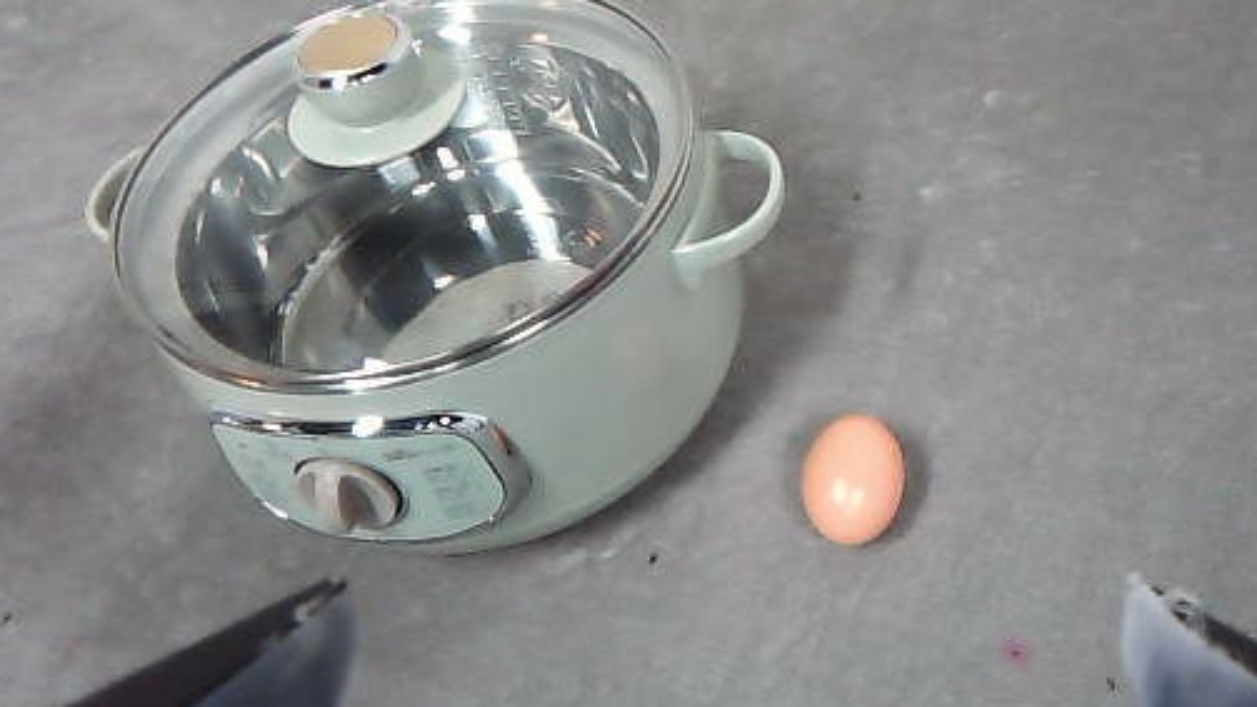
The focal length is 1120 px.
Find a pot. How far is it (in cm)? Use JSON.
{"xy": [446, 373], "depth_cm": 39.5}
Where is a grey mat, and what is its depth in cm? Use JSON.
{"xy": [1200, 173], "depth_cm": 58.2}
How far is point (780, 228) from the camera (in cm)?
59.9
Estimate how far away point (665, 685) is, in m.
0.454
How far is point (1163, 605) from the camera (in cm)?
13.1
